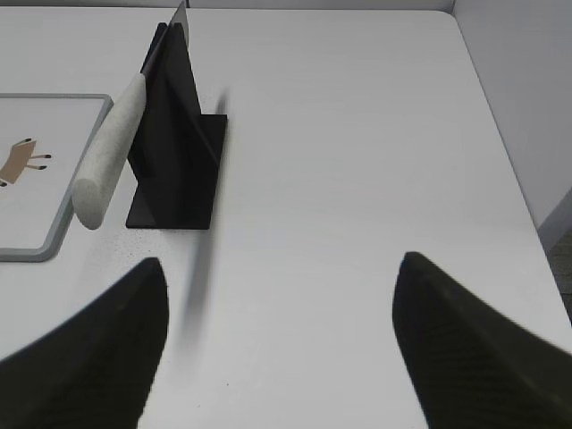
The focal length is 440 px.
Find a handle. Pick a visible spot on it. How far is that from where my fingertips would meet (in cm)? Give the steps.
Where the fingertips would meet: at (283, 290), depth ≈ 12.1 cm
Handle: at (98, 174), depth ≈ 25.8 cm
Ahead = object depth - fingertip depth = 25.8 - 12.1 = 13.7 cm
Right of the fingertips ≈ -10.9 cm
Down from the fingertips ≈ -3.9 cm
Total distance = √(ahead² + right² + down²) = √(13.7² + (-10.9)² + (-3.9)²) = 17.9 cm
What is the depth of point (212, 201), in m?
0.427
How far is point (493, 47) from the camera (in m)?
0.515
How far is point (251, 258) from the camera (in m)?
0.391
